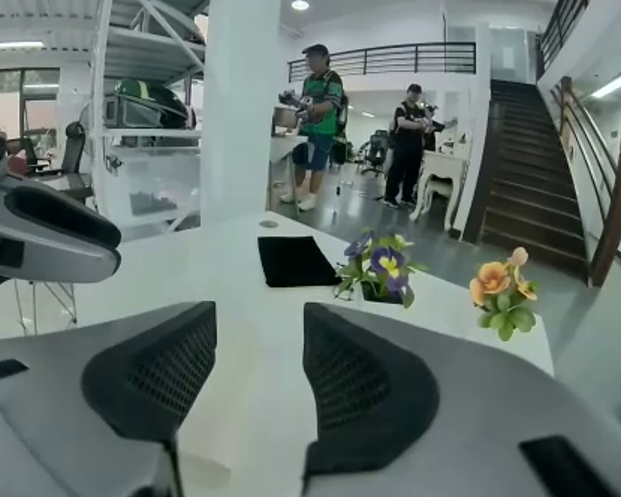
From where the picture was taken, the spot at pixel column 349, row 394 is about 3 inches away.
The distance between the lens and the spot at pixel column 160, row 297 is 13 inches.
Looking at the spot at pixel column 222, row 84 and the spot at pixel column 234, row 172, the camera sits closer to the spot at pixel column 222, row 84.
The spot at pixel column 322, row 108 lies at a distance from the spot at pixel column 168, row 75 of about 50 inches.
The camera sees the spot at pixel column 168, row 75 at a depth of 41 inches.
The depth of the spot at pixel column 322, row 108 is 68 inches.
